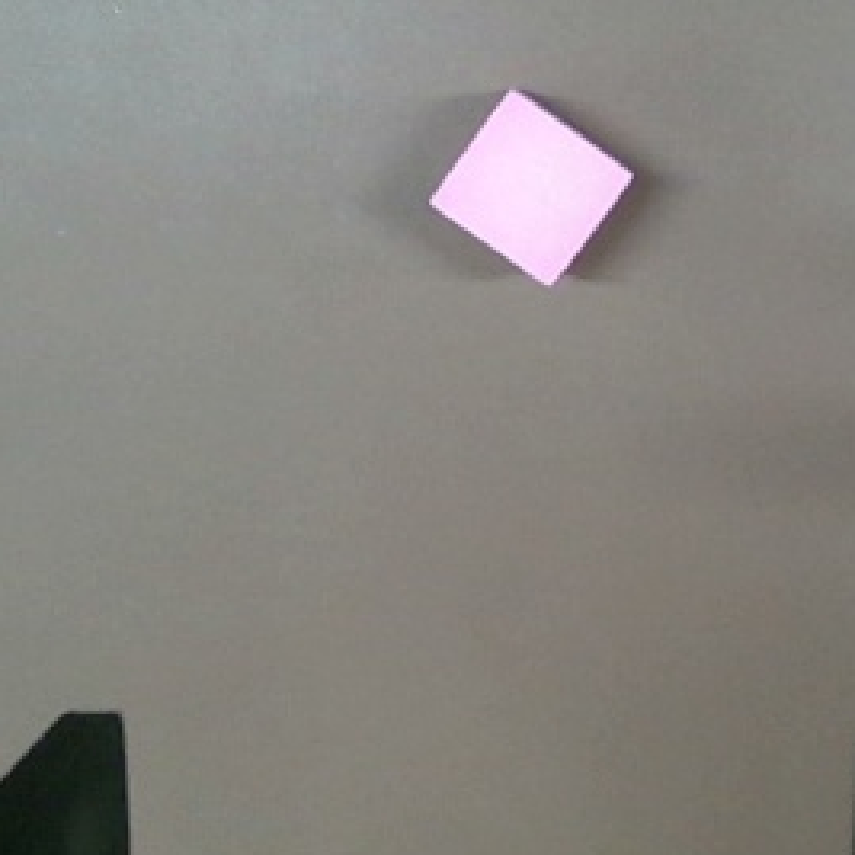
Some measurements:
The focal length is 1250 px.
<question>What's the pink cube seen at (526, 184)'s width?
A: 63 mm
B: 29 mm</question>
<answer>A: 63 mm</answer>
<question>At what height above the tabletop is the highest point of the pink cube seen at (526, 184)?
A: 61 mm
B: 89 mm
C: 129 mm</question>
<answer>A: 61 mm</answer>
